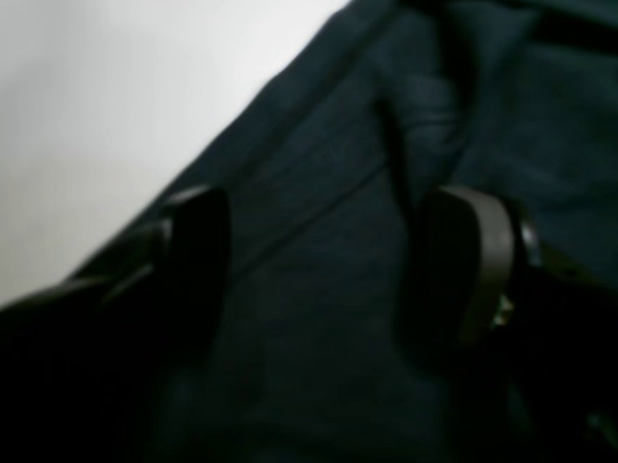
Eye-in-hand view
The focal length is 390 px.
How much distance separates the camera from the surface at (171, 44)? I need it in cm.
16.6 cm or so.

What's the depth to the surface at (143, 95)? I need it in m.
Maybe 0.160 m.

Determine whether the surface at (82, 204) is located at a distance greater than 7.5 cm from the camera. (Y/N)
Y

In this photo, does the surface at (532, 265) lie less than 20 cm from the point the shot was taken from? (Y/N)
Y

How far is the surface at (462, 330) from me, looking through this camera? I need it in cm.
The depth is 8.1 cm.

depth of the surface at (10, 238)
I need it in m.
I'd say 0.149 m.

